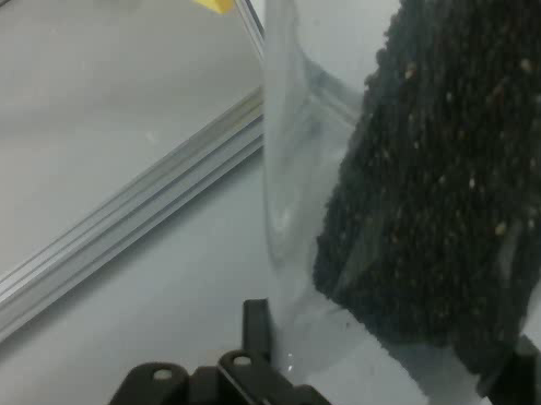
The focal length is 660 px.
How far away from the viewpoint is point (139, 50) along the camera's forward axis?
4.570 ft

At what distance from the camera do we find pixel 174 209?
96.5cm

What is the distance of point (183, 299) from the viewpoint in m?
0.849

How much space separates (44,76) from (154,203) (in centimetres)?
70.8

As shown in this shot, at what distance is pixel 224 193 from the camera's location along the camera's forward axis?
967mm

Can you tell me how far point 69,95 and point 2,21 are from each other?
2.084 feet

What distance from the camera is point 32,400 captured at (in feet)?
2.717

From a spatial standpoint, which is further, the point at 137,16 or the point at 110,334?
the point at 137,16

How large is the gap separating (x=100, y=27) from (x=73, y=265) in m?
0.812

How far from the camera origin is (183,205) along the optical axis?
0.978m

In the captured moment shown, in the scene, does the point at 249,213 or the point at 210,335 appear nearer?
the point at 210,335

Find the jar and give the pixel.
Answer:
(434, 166)

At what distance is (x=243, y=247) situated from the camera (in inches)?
34.40

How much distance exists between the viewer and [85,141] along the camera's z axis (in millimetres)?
1229

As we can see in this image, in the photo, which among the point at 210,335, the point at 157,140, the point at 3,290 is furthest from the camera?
the point at 157,140

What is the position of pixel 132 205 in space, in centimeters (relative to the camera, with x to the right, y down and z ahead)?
(-19.5, 0.5, 93.3)

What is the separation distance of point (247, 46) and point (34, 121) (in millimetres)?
481

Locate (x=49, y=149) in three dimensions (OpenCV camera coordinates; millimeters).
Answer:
(-422, -102, 1263)
